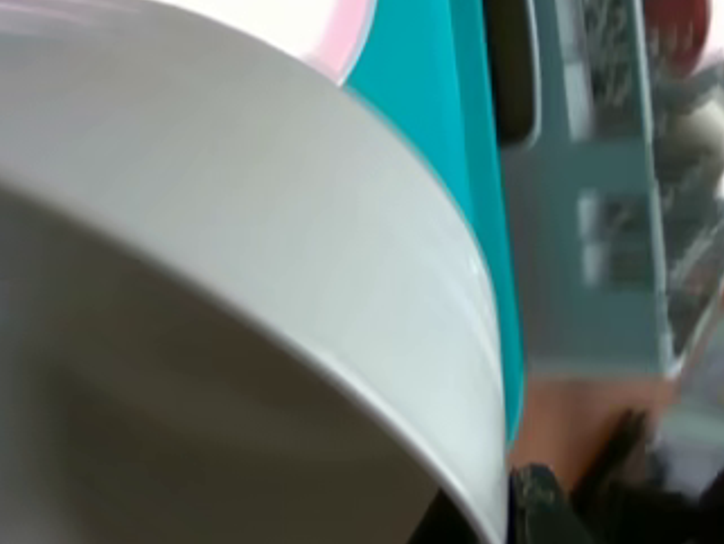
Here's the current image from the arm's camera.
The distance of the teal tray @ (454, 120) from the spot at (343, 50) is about 0.13 metres.
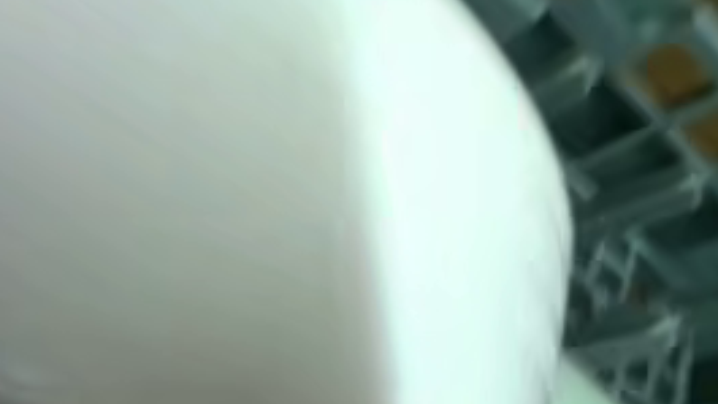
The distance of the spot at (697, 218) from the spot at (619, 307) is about 0.05 metres.
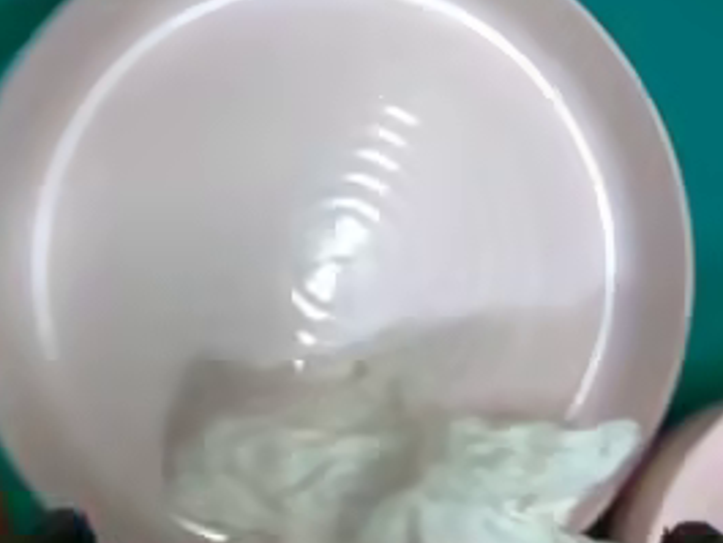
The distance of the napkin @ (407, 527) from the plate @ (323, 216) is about 0.09 metres.
